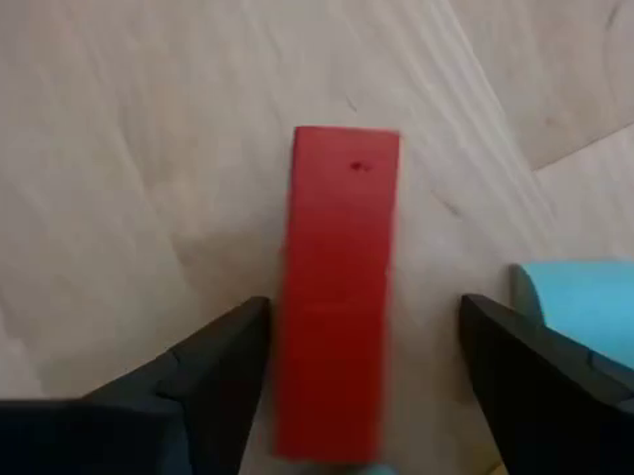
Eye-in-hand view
The actual distance between point (548, 34) and the table at (74, 172) is close to 13.0 cm.
Relative to the camera, point (395, 242) sits at a depth of 10.9 cm.
From the look of it, point (548, 34) is 10.9 cm from the camera.
The depth at the table at (74, 172) is 11.5 cm.
In this image, the depth of point (522, 96) is roughly 10.9 cm.
Point (341, 149) appears at a camera distance of 9.3 cm.
